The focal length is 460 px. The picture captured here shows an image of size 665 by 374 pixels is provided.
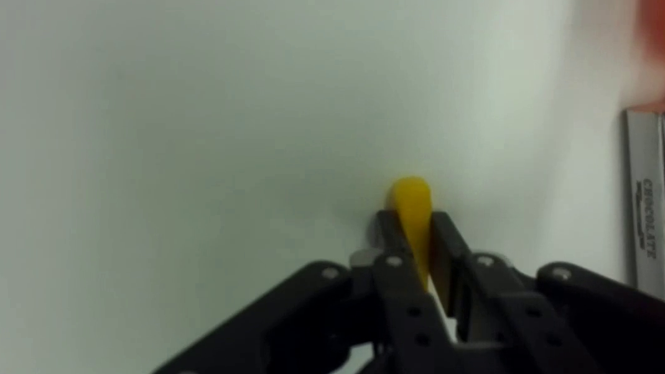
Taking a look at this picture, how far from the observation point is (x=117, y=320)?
18.2 cm

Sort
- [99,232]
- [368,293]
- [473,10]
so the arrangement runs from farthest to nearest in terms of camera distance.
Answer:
[99,232]
[473,10]
[368,293]

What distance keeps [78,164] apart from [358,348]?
12.8 centimetres

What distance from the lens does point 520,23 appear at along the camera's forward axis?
154mm

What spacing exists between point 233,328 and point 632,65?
15.5 cm

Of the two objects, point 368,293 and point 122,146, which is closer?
point 368,293

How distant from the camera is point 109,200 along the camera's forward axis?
0.171 meters

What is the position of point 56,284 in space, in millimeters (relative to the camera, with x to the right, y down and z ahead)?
(-109, 39, 179)

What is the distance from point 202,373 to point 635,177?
0.516 ft

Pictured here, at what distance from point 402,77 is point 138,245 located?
0.117 metres

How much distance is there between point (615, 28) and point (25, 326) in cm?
24.7

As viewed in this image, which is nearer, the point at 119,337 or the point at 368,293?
the point at 368,293

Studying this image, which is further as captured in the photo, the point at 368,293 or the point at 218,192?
the point at 218,192

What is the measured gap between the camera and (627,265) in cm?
17.5

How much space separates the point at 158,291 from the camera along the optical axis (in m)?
0.179

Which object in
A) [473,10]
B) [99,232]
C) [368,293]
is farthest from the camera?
[99,232]

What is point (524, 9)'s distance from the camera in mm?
153

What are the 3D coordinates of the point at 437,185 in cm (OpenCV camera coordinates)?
(3.9, -0.1, 16.8)

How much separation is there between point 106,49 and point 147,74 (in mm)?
16

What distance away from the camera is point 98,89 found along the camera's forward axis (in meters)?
0.161

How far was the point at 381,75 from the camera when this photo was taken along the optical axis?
15.9cm

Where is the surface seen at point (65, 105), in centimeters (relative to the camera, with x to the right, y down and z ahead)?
(-9.6, -2.9, 16.3)

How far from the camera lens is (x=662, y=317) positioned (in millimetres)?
103
